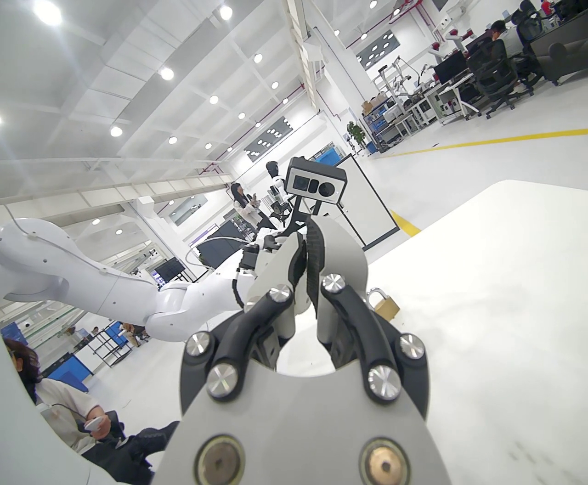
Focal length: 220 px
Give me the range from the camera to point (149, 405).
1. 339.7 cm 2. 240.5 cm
2
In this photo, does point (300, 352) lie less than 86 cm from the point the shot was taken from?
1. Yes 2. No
1
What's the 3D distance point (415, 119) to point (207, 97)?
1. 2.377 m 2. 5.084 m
2
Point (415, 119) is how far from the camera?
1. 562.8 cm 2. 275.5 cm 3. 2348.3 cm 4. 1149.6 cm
1
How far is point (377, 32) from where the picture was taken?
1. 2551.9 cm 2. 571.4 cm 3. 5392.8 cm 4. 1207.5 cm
2
